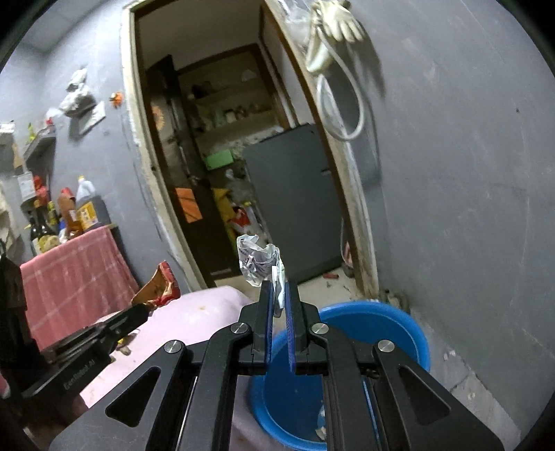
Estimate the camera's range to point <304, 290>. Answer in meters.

About 1.199m.

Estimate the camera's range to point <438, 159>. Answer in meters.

About 0.400m.

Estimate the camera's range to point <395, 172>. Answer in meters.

About 0.622m.

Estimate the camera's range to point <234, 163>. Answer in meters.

About 1.695m.

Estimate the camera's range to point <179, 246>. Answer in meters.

About 0.769m.

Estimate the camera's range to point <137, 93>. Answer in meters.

About 0.612m.

